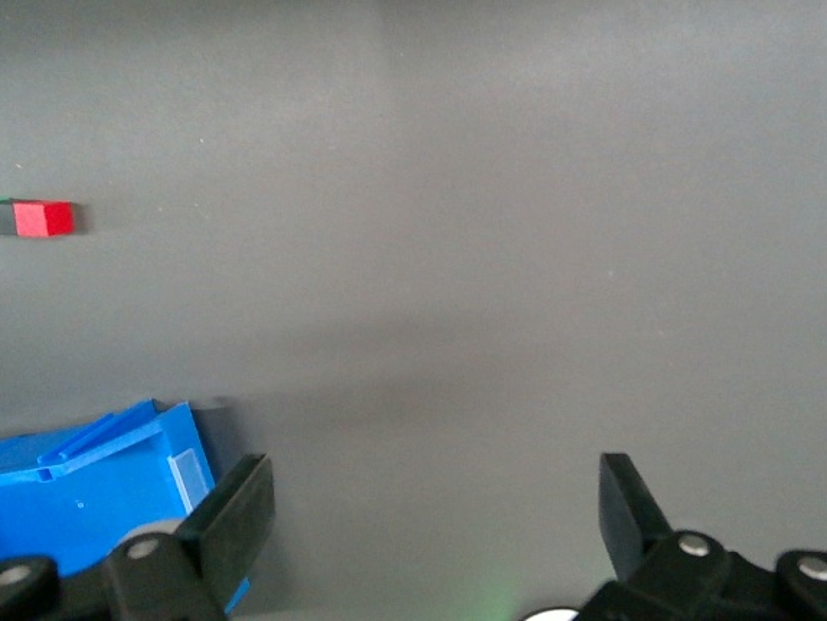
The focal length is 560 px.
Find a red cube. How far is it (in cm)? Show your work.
Location: (43, 218)
Opposite edges: (43, 200), (43, 237)
Span in pixels = 237 − 200 = 37 px
Real span ≈ 3.9 cm
Distance = focal length × real span / span in pixels = 560 × 3.9 / 37 = 59.0 cm
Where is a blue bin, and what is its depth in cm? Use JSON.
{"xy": [84, 483], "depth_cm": 70.4}
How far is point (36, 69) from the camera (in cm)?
58.9
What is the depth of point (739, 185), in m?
0.56
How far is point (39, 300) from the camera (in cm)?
65.3
